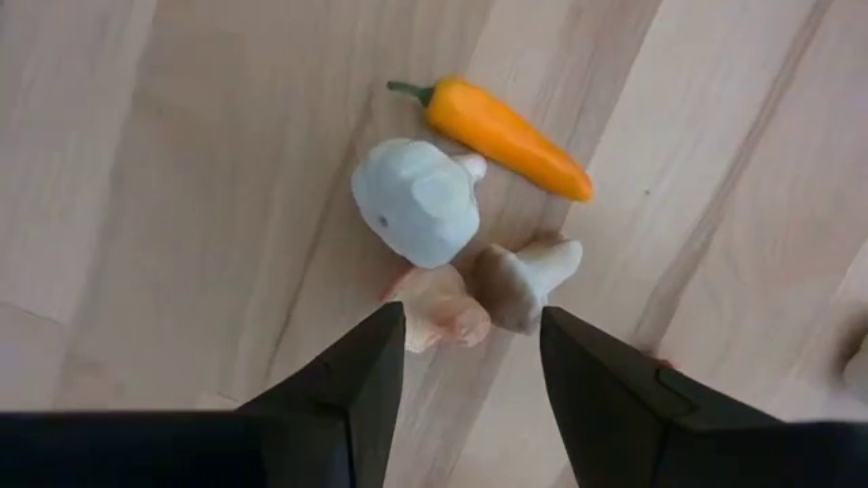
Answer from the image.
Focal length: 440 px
### Please find the distance between the orange pepper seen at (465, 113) and the gripper's fingertips. Roughly is fine.
2 inches

